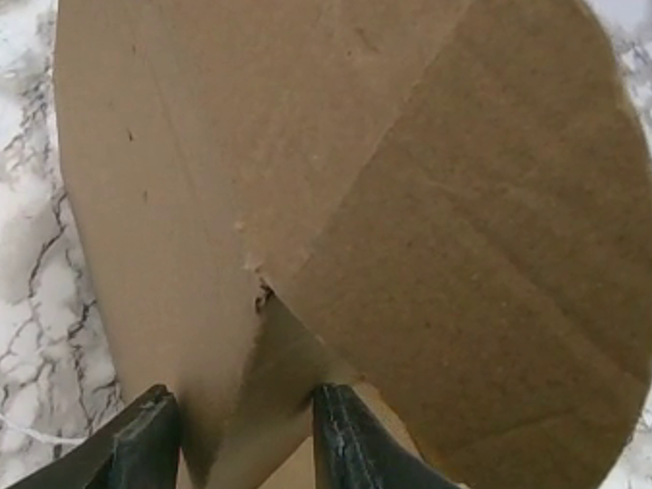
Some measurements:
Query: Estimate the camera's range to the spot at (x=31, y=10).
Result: The distance from the camera to the spot at (x=31, y=10) comes out to 37.6 centimeters.
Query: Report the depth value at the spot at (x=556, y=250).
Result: In this image, the depth of the spot at (x=556, y=250) is roughly 8.6 centimeters.
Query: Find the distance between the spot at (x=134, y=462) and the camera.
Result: In this image, the depth of the spot at (x=134, y=462) is roughly 10.0 centimeters.
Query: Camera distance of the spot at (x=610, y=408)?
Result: Relative to the camera, the spot at (x=610, y=408) sits at a depth of 9.4 centimeters.
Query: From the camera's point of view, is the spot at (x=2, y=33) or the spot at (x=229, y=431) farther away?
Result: Checking the spot at (x=229, y=431) against the spot at (x=2, y=33), the farther from the camera turns out to be the spot at (x=2, y=33).
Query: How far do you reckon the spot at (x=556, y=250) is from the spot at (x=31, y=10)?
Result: Straight-line distance, the spot at (x=556, y=250) to the spot at (x=31, y=10): 35.6 centimeters.
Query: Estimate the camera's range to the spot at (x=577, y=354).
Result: Along the camera's viewing axis, the spot at (x=577, y=354) is 9.1 centimeters out.
